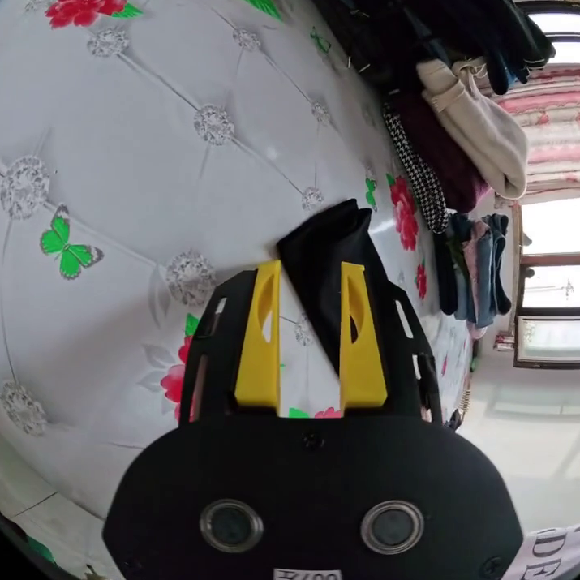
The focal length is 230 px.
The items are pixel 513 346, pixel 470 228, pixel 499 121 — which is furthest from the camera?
pixel 513 346

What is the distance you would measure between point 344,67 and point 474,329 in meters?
0.78

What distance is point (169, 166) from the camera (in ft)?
0.46

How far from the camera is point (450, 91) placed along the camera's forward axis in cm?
22.7

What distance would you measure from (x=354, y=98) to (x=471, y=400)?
2.77 m

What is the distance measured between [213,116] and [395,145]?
1.344 ft

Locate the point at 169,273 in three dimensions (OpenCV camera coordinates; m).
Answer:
(-0.085, -0.010, 0.150)

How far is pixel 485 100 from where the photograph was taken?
0.28m

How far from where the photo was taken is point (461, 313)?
59.9 centimetres

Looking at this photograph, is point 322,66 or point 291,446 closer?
point 291,446

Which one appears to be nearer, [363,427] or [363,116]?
[363,427]

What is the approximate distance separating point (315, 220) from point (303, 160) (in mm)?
70

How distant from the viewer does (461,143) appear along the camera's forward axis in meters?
0.29

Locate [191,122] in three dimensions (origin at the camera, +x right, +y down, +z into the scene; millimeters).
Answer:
(-84, -130, 144)

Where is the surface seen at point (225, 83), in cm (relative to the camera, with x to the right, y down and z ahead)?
(-6.7, -18.9, 15.5)

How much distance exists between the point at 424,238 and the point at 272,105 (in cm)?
49.5

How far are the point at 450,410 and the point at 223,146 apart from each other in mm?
1730

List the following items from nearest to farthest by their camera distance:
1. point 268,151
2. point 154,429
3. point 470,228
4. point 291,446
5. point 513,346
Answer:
point 291,446
point 154,429
point 268,151
point 470,228
point 513,346

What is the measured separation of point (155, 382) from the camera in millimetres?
143

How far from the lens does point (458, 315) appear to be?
611 millimetres

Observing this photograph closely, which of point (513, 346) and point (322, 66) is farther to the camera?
point (513, 346)

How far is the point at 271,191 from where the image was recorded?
202mm

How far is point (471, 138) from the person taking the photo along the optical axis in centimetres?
26.8
